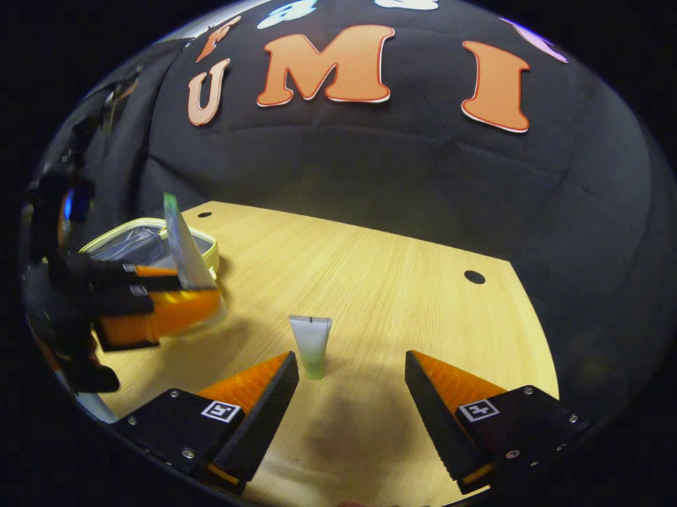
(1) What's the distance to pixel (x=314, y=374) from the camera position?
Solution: 0.227 m
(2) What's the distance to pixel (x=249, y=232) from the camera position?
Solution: 0.589 m
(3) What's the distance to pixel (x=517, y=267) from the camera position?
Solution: 0.504 m
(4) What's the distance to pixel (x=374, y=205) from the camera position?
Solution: 0.580 m
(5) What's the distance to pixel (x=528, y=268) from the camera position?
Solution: 0.484 m
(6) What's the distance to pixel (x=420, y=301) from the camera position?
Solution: 0.383 m
